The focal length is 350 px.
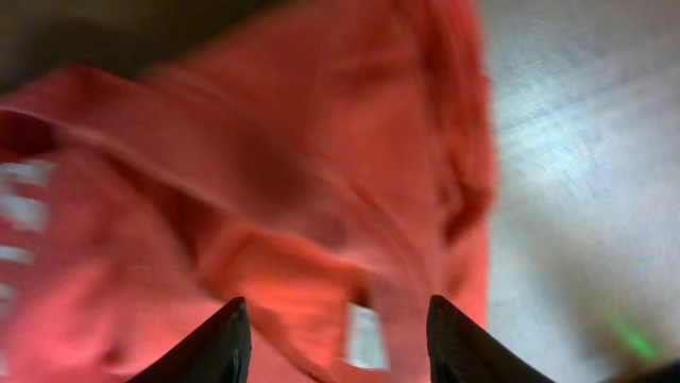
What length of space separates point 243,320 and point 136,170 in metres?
0.060

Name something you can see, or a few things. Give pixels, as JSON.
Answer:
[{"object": "T-shirt", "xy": [266, 192]}]

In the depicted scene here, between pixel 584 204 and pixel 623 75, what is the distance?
7.8 cm

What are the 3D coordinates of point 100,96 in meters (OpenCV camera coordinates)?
(-0.084, -0.034, 0.119)

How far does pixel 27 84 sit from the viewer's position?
0.409ft

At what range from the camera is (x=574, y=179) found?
0.201 m

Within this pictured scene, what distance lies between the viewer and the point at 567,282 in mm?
243

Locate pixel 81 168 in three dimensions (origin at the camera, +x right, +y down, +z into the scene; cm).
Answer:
(-8.1, -0.7, 10.6)

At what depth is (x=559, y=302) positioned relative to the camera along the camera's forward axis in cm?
25.2

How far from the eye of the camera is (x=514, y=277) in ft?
0.749

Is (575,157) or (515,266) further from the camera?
(515,266)

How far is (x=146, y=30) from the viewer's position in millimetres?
125

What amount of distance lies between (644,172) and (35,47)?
0.312 meters

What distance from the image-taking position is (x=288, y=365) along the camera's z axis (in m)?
0.147

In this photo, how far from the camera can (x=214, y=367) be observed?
70 mm

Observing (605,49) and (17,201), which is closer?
(17,201)

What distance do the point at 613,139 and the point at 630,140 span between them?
0.041ft

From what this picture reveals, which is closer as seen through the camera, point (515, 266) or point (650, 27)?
point (650, 27)
